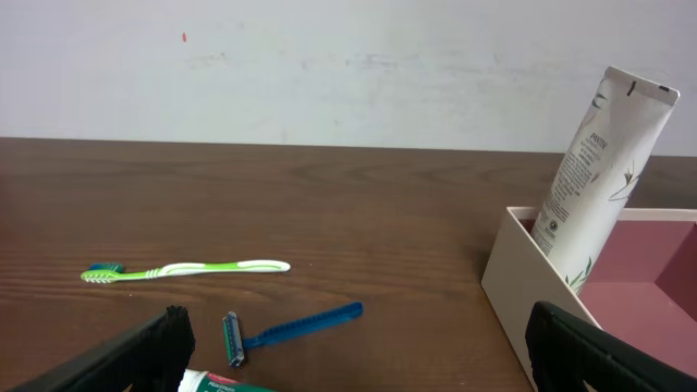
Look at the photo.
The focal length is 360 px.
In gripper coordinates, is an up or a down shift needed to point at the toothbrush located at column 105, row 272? down
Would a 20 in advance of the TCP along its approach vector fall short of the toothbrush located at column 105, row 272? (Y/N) N
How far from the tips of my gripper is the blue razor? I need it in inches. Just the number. 8.4
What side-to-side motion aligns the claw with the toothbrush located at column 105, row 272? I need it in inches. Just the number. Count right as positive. -9.1
